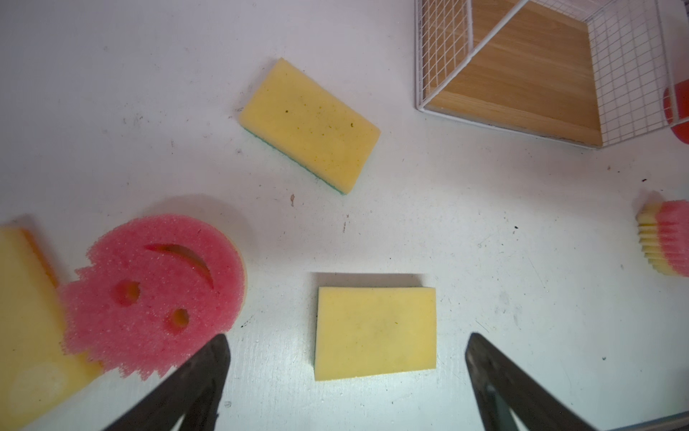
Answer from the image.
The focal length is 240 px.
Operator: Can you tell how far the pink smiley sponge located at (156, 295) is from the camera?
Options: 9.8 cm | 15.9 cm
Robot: 15.9 cm
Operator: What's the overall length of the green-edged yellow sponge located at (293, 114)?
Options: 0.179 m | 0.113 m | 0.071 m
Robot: 0.113 m
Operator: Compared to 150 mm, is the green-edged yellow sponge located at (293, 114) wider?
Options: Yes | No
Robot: No
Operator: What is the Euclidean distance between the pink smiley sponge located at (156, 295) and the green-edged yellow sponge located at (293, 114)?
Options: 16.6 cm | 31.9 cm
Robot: 16.6 cm
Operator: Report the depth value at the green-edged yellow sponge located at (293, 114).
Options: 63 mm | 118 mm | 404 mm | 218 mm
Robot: 218 mm
